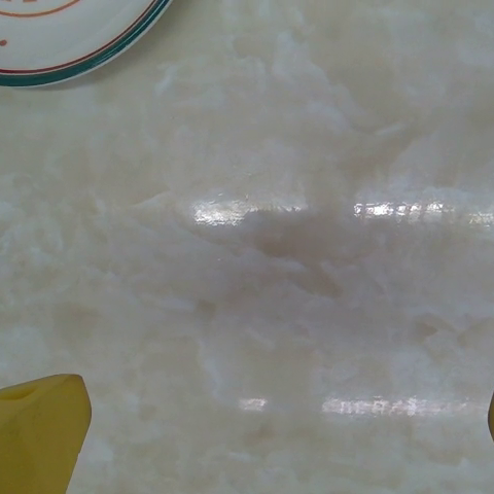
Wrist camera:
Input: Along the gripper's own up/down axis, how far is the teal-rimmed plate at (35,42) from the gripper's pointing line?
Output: Up: 78 mm
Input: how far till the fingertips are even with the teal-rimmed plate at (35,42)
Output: 166 mm
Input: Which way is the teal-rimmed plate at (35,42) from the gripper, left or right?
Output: Left
